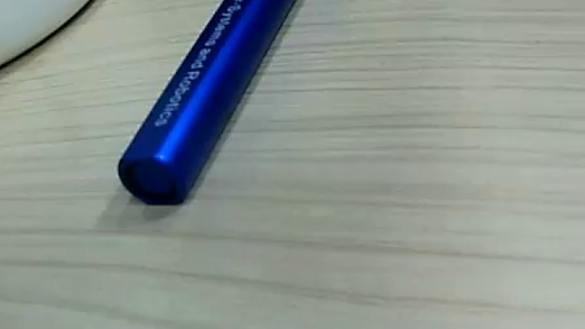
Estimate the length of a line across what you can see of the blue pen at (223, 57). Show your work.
Real span ≈ 1.1 cm
Opposite edges: (197, 40), (252, 75)
Span in pixels = √((252 - 197)² + (75 - 40)²) = 65 px
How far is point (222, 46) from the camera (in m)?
0.129
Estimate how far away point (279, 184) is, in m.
0.115
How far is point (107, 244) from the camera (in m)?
0.120
